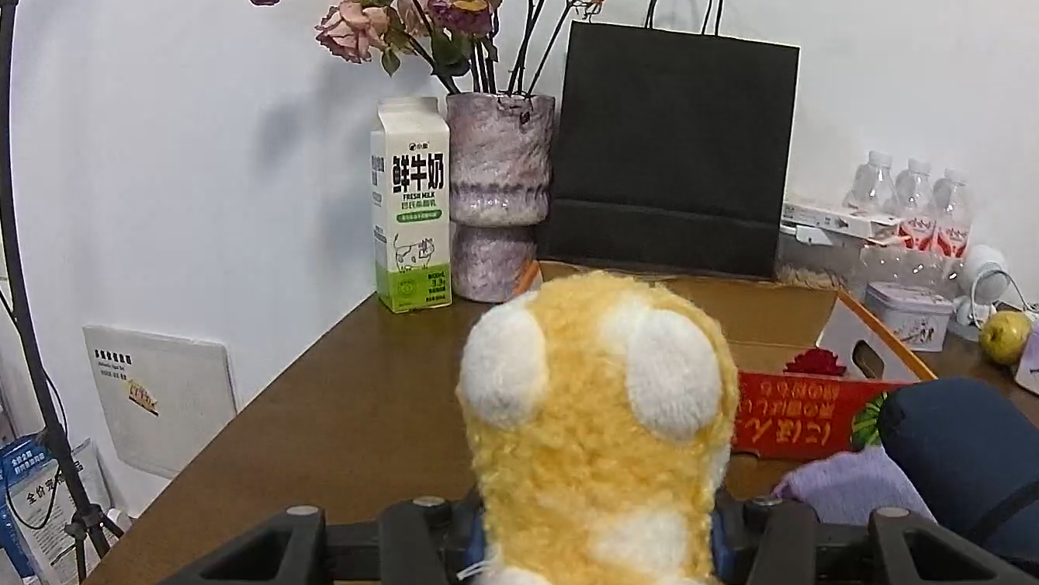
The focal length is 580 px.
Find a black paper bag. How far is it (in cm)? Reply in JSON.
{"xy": [673, 155], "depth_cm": 61.3}
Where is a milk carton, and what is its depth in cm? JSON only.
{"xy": [410, 206], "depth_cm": 59.2}
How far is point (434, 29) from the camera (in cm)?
56.0
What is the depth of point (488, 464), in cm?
10.4
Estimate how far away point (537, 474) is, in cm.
10.0
